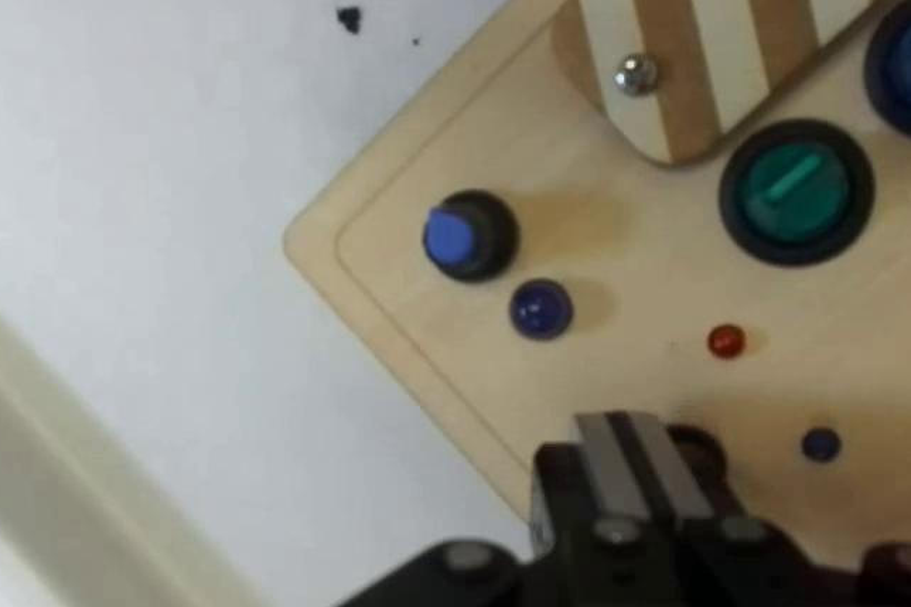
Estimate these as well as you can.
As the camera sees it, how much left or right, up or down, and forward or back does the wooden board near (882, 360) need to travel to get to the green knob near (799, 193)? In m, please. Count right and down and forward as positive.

(-0.015, -0.025, -0.005)

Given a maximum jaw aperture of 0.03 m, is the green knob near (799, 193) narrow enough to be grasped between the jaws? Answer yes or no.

yes

